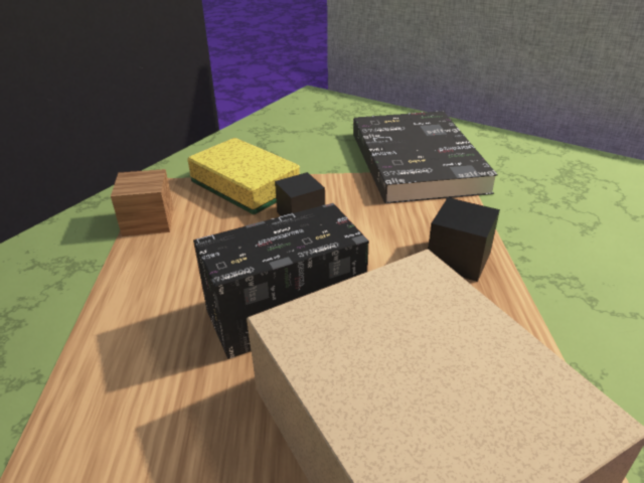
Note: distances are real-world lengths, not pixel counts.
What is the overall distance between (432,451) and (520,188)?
1.359 feet

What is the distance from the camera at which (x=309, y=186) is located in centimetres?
53.3

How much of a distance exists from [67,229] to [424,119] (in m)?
0.449

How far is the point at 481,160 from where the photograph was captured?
60.2 centimetres

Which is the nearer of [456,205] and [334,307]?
[334,307]

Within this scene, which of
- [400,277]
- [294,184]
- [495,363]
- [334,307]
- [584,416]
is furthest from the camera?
[294,184]

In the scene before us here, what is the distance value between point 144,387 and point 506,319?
25.3 centimetres

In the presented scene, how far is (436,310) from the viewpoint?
0.338 metres

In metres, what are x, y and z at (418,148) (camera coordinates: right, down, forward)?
(0.114, -0.110, 0.629)

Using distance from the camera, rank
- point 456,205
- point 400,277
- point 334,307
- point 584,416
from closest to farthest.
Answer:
point 584,416 → point 334,307 → point 400,277 → point 456,205

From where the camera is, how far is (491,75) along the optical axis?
2.566ft

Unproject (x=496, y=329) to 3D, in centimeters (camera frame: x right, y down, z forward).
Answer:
(10.6, 5.4, 32.4)

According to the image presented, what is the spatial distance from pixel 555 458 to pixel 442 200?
1.174 ft

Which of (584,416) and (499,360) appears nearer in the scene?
(584,416)

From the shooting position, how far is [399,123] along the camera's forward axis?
0.689m

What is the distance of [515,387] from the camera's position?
28.8 cm

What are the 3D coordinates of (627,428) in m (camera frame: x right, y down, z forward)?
(0.153, 0.094, 0.267)

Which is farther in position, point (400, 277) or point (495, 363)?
point (400, 277)

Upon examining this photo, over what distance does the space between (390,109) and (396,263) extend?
1.537 ft

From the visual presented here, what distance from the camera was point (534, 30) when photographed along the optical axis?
2.360 ft

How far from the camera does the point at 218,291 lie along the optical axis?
0.361 meters

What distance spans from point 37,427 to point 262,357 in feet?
0.534

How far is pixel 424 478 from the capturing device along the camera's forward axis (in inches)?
9.73
